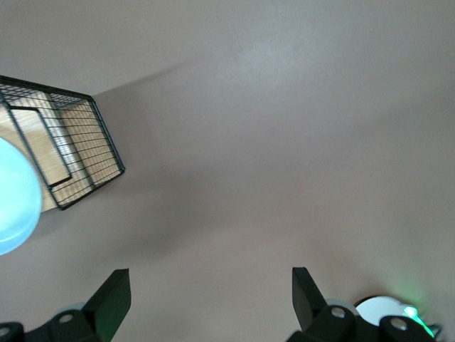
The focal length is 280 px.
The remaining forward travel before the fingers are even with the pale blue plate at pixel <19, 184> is 223 mm.
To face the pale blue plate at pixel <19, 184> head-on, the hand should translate 280 mm to the left and 17 mm up.
